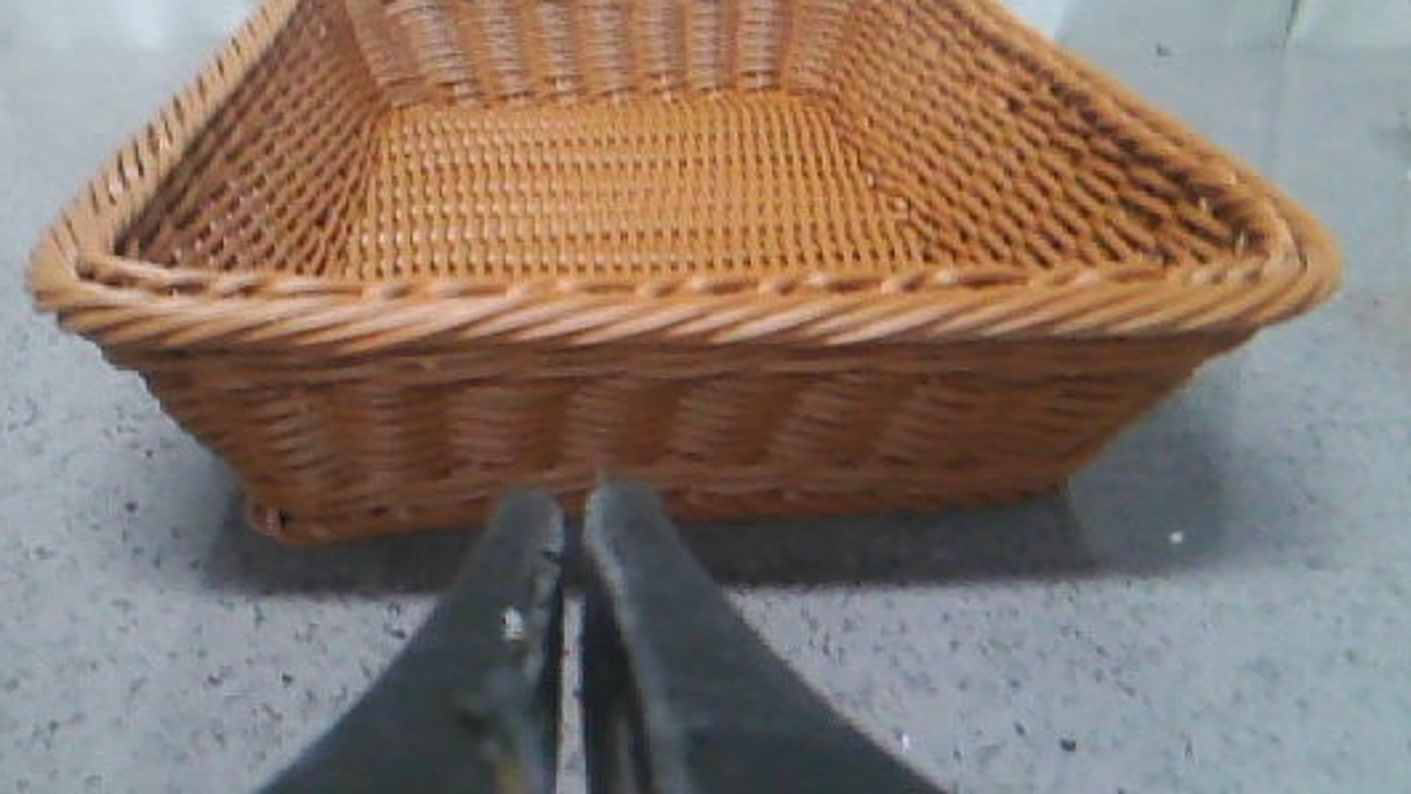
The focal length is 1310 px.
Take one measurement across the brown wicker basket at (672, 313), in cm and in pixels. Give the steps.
Real size ~ 24.1 cm
Edge pixels: (31, 265), (1286, 194)
Size in the image = sqrt((1286 - 31)**2 + (265 - 194)**2) = 1257 px
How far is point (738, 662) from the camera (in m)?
0.081
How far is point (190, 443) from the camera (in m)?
0.312
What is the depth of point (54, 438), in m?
0.317
